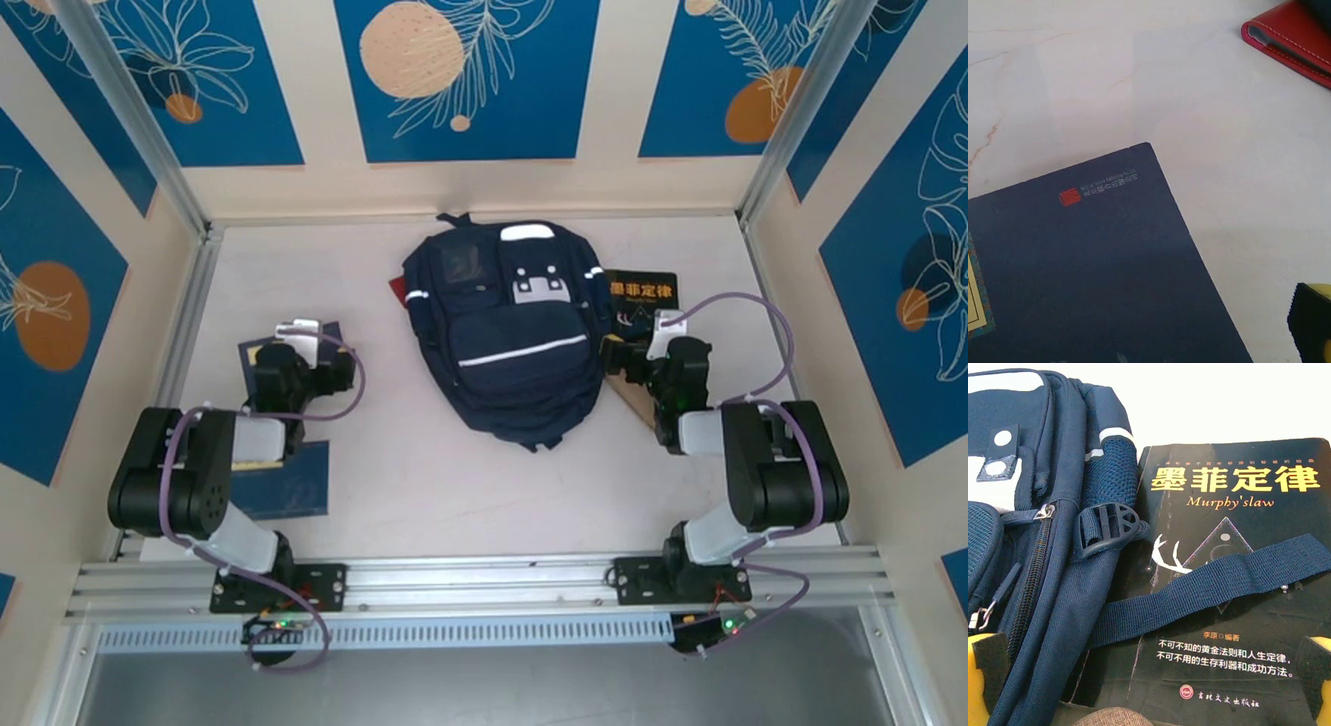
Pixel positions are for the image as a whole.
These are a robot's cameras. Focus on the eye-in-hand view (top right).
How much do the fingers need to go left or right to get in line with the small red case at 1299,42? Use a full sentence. The left/right displacement of the small red case at 1299,42 relative to the tool tip is 118 mm right.
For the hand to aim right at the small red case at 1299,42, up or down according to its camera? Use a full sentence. In the wrist camera frame, the gripper points at the small red case at 1299,42 by going up.
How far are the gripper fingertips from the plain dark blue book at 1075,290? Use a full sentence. The distance from the fingertips to the plain dark blue book at 1075,290 is 37 mm.
